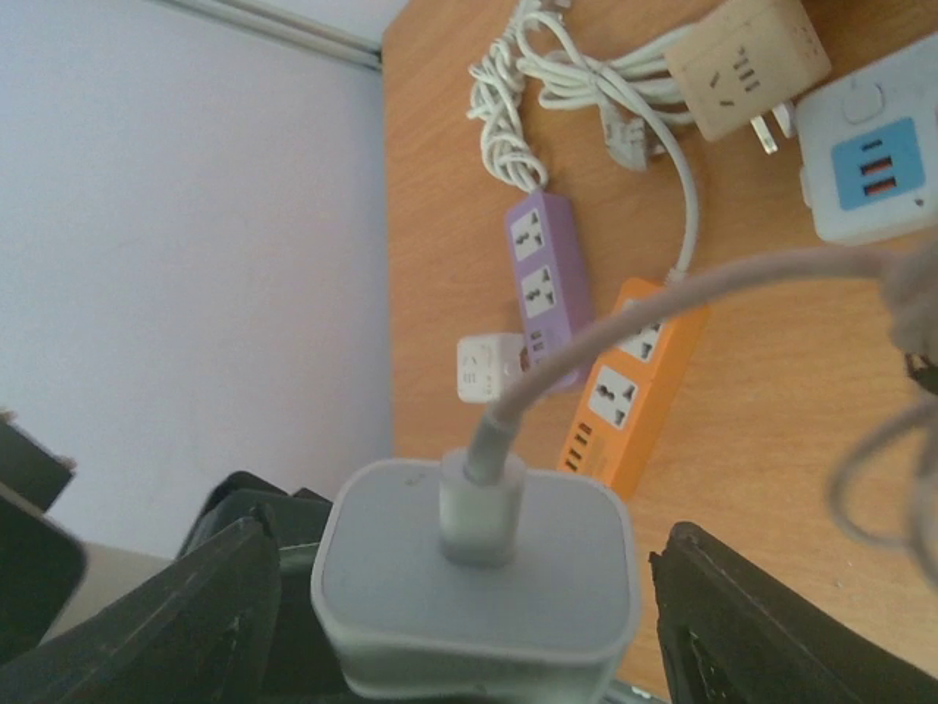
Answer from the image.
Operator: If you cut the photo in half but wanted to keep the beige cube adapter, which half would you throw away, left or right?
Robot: left
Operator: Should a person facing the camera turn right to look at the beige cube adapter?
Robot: no
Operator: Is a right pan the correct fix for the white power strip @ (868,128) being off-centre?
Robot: yes
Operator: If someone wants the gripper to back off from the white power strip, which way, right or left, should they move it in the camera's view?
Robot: left
